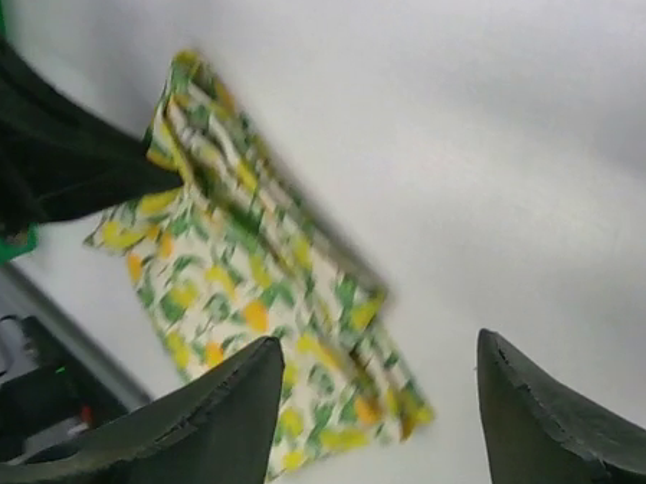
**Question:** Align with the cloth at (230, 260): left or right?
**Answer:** Left

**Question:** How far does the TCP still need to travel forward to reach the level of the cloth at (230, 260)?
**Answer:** Around 13.9 cm

